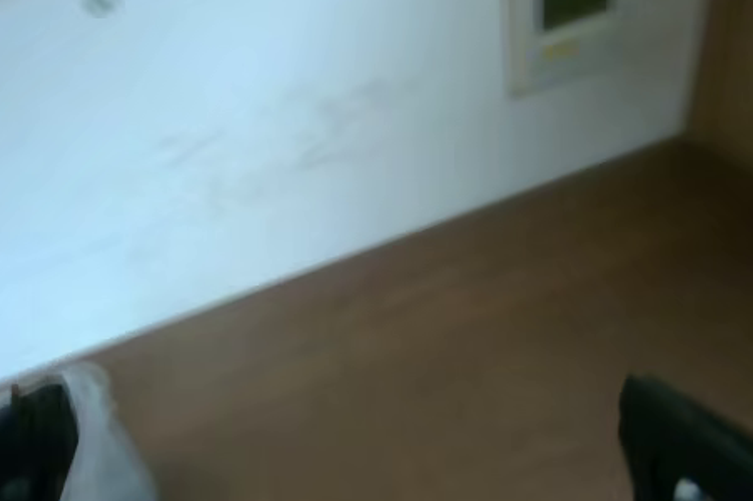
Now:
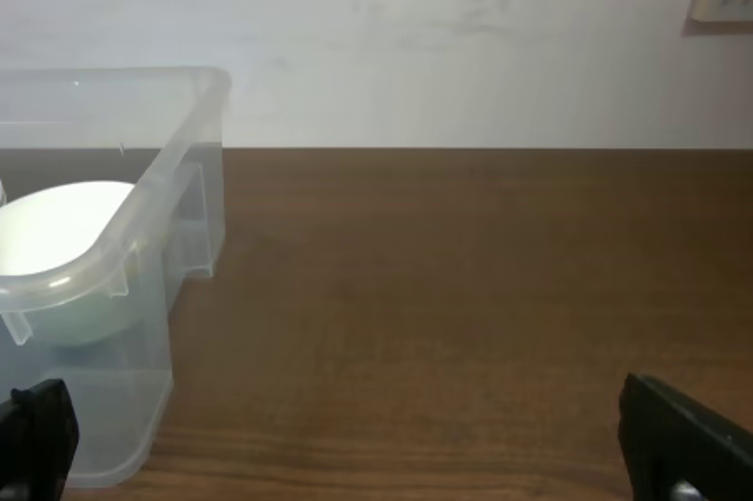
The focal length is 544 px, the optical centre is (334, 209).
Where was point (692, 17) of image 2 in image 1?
[514, 88]
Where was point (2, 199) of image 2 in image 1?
out of view
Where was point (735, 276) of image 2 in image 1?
[612, 361]
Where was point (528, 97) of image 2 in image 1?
[390, 194]
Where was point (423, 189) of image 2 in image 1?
[324, 335]
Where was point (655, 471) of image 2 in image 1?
on the gripper
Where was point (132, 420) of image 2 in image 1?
out of view
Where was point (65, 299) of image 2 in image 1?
out of view
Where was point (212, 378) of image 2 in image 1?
out of view
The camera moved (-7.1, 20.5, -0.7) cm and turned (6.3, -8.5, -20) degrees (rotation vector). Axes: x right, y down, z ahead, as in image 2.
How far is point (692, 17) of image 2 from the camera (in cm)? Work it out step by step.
Match in image 1: (514, 88)
Lens distortion: small
With the camera's turn undone = (514, 88) rotated by (-6.3, 8.5, 20) degrees = (627, 229)
Parallax in y = 229 - 17 = 212 px
Pixels from centre = 229 - 209 = 20 px
Depth = (focal length * move down - pixels from centre * move ahead) / parallax = (544 * 20.5 - 20 * (-0.7)) / 212 = (11152 - (-14)) / 212 = 11166 / 212 = 52.7 cm
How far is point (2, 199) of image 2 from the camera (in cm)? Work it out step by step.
Match in image 1: out of view, so can't triangulate
Depth by eye ~ 38.8 cm
